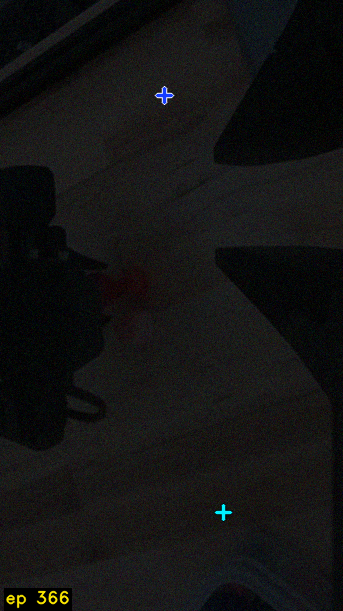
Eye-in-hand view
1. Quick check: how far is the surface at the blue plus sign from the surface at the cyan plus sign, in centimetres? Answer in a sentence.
Measured point to point, the surface at the blue plus sign and the surface at the cyan plus sign are 33.5 centimeters apart.
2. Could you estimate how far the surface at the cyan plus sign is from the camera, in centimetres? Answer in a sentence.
In this image, the depth of the surface at the cyan plus sign is roughly 38.7 centimeters.
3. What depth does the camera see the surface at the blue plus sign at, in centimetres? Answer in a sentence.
The surface at the blue plus sign is at a depth of 37.4 centimeters.
